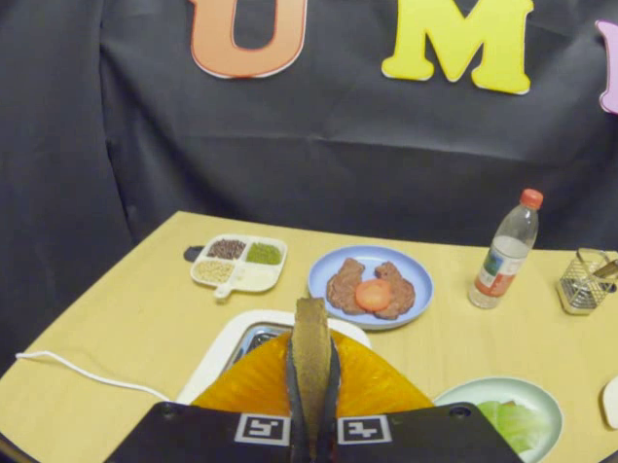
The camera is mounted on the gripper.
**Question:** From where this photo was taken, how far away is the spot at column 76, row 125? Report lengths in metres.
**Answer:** 0.576 metres

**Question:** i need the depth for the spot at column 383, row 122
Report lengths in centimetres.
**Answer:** 66.5 centimetres

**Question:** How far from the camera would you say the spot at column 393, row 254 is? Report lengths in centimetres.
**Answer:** 58.2 centimetres

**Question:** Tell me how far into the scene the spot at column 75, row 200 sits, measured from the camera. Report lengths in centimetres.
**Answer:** 64.3 centimetres

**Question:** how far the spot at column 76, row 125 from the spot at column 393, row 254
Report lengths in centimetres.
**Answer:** 81.7 centimetres

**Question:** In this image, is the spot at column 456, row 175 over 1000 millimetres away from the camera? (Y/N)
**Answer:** N

